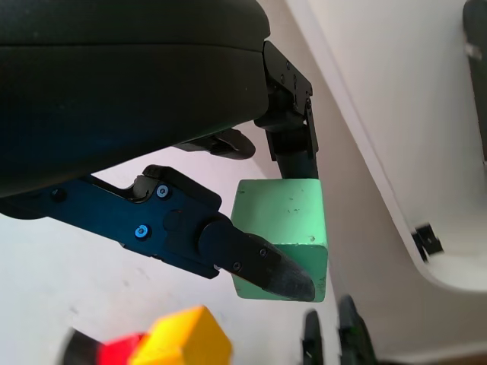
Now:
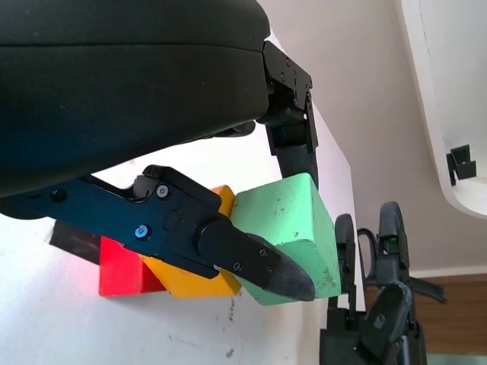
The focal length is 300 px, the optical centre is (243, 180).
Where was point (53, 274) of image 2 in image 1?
out of view
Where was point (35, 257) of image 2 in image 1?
out of view
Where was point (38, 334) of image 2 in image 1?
out of view
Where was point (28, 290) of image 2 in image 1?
out of view
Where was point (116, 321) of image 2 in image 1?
out of view
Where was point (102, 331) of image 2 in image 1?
out of view
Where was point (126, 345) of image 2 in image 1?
out of view
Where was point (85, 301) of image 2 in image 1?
out of view
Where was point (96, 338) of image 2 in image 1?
out of view
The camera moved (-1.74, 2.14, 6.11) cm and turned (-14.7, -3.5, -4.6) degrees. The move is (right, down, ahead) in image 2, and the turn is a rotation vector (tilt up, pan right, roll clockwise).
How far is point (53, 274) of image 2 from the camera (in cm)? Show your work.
In image 1: out of view, so can't triangulate
Depth ≈ 16.7 cm
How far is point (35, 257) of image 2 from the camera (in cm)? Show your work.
In image 1: out of view, so can't triangulate
Depth ≈ 16.2 cm
